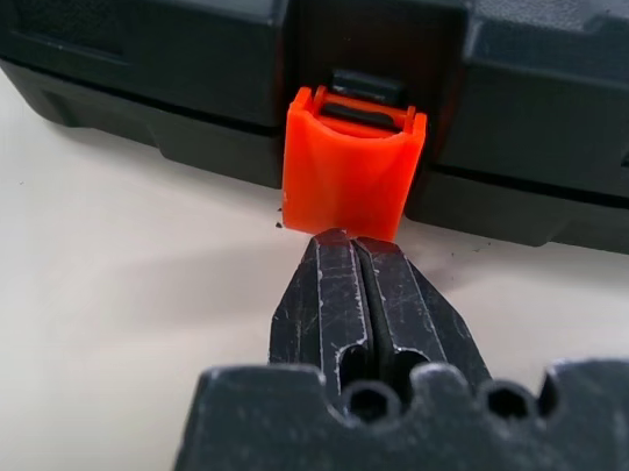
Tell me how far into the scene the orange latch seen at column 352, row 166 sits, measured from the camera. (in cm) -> 9
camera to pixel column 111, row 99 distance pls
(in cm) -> 12
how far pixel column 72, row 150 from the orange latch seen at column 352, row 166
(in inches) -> 4
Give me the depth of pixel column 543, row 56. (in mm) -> 82
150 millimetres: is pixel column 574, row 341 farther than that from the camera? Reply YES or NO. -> NO
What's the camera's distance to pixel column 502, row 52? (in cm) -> 8
